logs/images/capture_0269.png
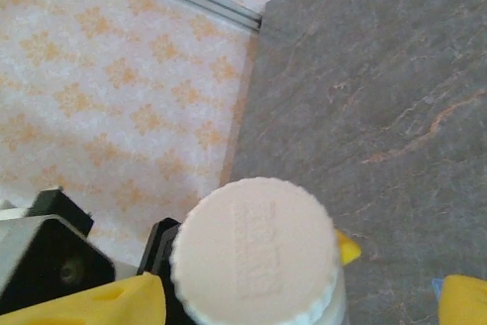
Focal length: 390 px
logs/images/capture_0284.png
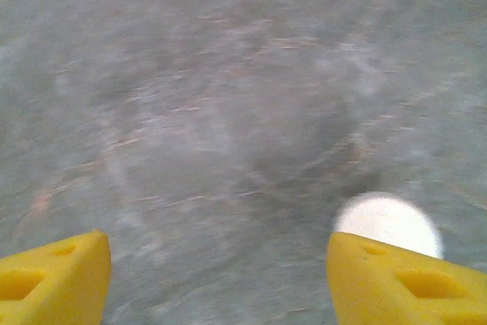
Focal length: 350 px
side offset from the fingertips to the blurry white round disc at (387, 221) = right by 7.3 centimeters
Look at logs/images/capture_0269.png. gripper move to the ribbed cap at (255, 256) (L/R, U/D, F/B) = left by 1.1 centimeters, then up by 0.8 centimeters, then forward by 0.5 centimeters
